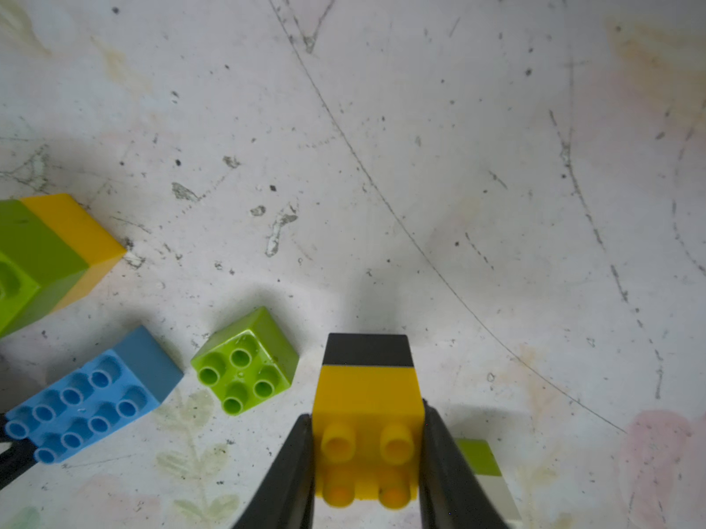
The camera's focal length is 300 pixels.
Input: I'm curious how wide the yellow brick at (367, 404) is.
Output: 3.0 cm
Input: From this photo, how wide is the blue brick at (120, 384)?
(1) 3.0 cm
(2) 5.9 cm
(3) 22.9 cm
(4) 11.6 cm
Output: (1)
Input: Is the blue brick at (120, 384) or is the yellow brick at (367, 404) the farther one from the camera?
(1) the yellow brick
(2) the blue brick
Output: (2)
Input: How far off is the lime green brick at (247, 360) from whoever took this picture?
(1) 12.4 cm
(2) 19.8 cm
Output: (1)
